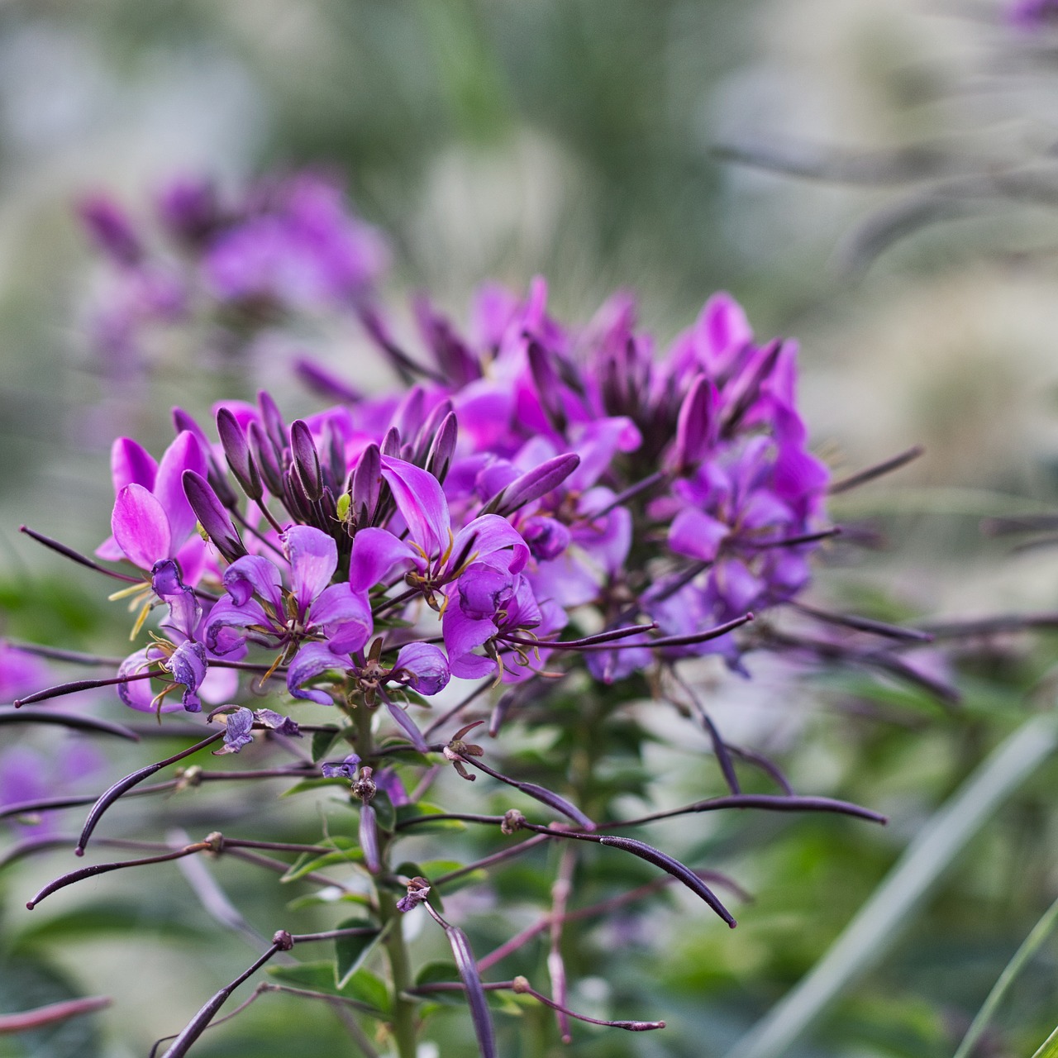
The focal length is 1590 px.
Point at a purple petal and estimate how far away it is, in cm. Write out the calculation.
Position in the image: (176, 486)
Edge pixels: (174, 545), (183, 431)
Size in the image = √((183 − 174)² + (545 − 431)²) = 114 px
Real size ≈ 2.0 cm
Distance = focal length × real size ÷ size in the image = 1590 × 2.0 ÷ 114 = 27.9 cm
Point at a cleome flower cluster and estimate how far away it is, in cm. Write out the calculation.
Position in the image: (478, 513)
Edge pixels: (124, 593), (807, 450)
Size in the image = √((807 − 124)² + (593 − 450)²) = 698 px
Real size ≈ 12.9 cm
Distance = focal length × real size ÷ size in the image = 1590 × 12.9 ÷ 698 = 29.4 cm
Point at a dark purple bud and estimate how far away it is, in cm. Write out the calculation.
Position in the image: (211, 460)
Edge pixels: (178, 407), (234, 508)
Size in the image = √((234 − 178)² + (508 − 407)²) = 115 px
Real size ≈ 2.1 cm
Distance = focal length × real size ÷ size in the image = 1590 × 2.1 ÷ 115 = 29.0 cm
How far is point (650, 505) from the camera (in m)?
0.33
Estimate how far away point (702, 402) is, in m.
0.31
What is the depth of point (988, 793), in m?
0.37
